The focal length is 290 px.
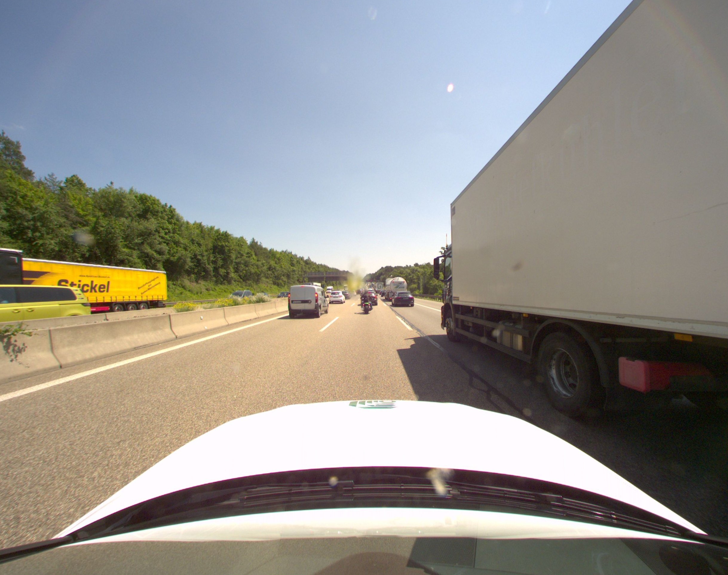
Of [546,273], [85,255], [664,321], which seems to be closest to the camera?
[664,321]

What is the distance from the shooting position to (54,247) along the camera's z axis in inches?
1317

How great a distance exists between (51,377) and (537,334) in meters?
8.46

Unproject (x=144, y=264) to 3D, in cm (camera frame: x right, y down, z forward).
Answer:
(-3487, -354, 4676)

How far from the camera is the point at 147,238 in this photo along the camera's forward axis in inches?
1861

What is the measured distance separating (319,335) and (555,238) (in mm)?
7974

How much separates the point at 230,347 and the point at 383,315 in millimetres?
11031

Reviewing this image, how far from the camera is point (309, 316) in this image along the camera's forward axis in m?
17.6

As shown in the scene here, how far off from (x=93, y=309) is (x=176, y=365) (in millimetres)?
8649

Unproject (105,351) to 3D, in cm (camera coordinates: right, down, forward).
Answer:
(-623, 153, 710)

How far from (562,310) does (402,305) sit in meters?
26.1

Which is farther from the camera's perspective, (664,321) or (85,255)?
(85,255)

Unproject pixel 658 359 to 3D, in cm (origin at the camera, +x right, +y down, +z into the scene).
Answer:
(268, 65, 258)

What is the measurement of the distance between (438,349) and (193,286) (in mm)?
59925

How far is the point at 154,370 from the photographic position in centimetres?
573

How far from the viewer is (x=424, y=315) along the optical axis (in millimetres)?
17907

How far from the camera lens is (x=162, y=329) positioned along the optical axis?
923cm

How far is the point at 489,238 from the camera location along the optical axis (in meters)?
5.50

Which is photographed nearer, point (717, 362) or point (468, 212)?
point (717, 362)

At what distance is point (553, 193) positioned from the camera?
3.54 m

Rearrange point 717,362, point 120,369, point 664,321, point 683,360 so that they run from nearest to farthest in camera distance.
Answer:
point 664,321
point 717,362
point 683,360
point 120,369

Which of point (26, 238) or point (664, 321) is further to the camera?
point (26, 238)

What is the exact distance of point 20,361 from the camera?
548 centimetres
